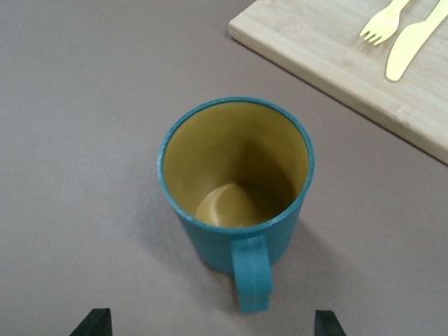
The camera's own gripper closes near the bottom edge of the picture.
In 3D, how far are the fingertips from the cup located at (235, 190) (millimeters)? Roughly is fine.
Approx. 143mm
